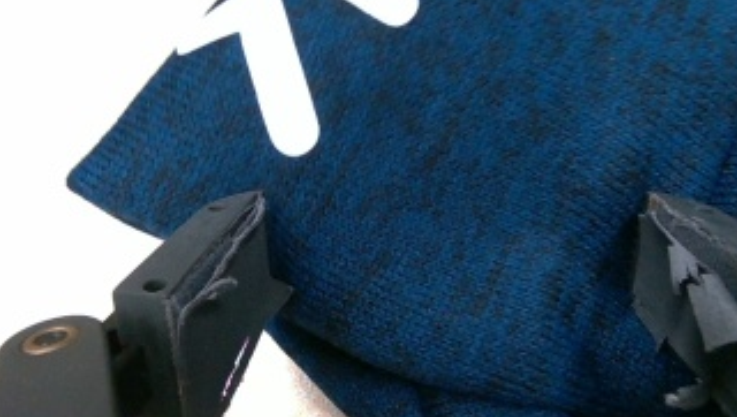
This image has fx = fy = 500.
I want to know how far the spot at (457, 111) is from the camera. It's about 11.7 centimeters away.
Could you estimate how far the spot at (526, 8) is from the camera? About 13.7 centimeters from the camera.
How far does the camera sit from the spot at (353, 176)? Looks like 11.2 centimeters.
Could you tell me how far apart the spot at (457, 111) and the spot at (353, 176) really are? It's about 3.0 centimeters.
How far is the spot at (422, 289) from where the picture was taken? 9.8 centimeters, roughly.
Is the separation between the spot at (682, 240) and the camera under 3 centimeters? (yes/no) no
